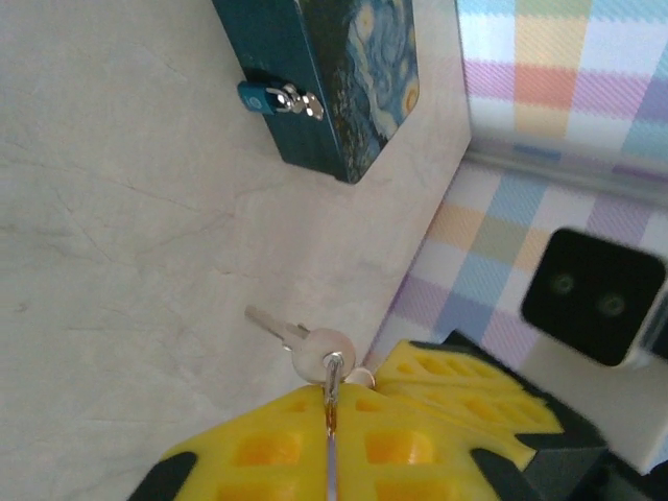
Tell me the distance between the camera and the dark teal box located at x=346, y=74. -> About 11.2 inches
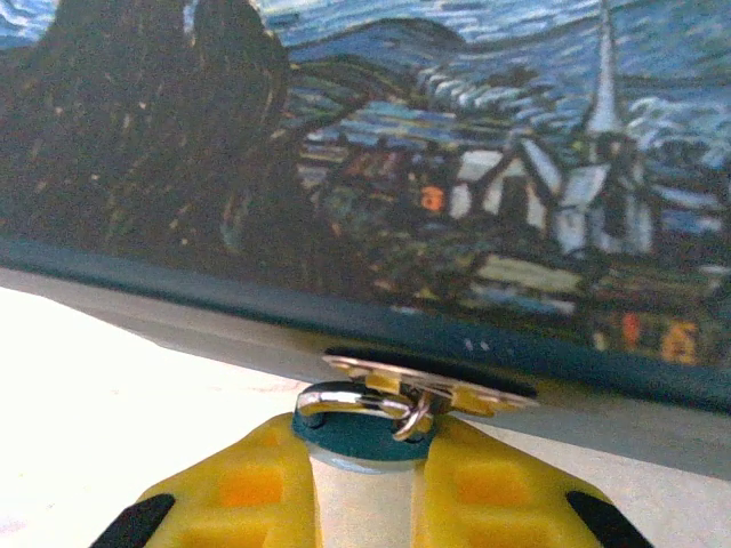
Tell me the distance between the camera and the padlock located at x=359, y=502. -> About 2.4 inches
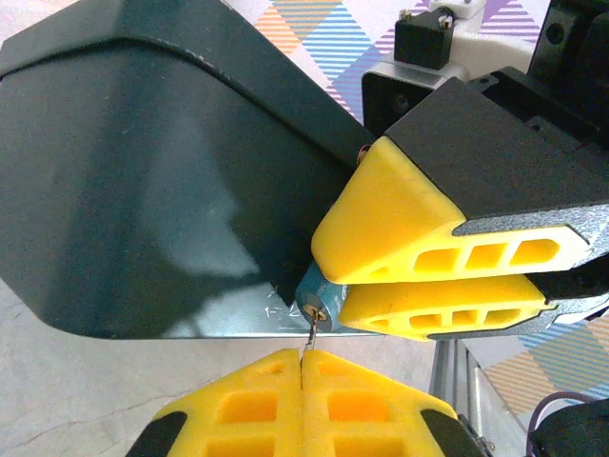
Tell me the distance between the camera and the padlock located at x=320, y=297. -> About 3.9 inches
